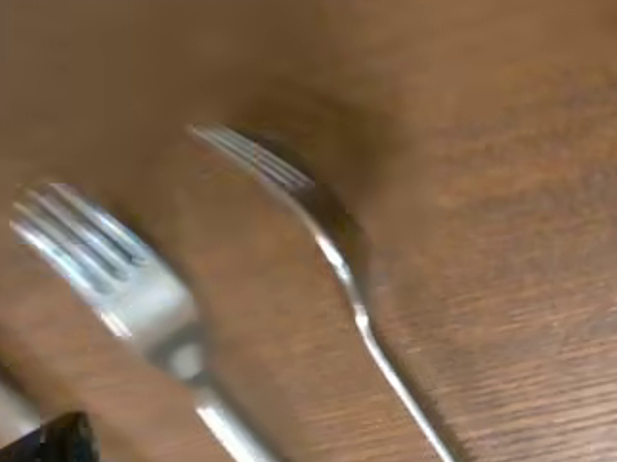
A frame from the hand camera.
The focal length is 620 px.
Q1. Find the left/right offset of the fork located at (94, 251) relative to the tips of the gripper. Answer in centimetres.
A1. 9 centimetres to the left

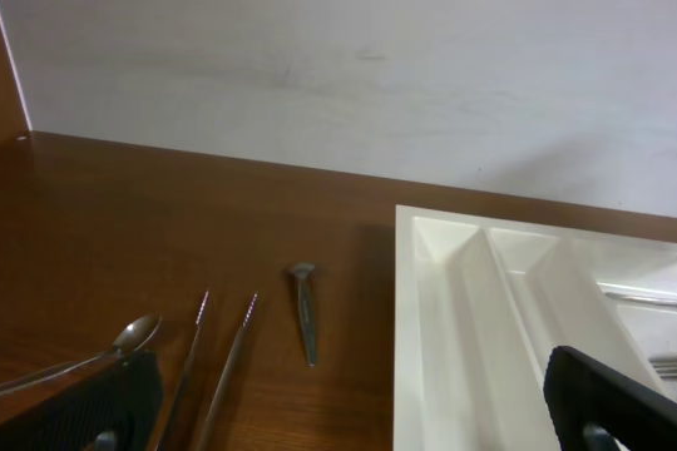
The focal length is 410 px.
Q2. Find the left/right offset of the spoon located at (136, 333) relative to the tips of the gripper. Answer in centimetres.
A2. 17 centimetres to the left

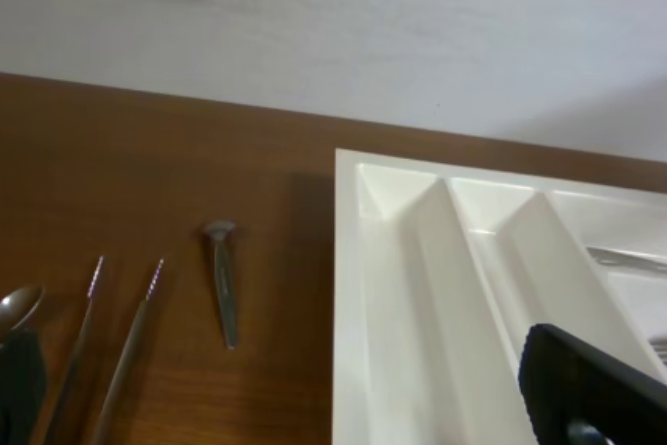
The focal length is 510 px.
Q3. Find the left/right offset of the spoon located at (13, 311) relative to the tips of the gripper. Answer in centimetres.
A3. 17 centimetres to the left

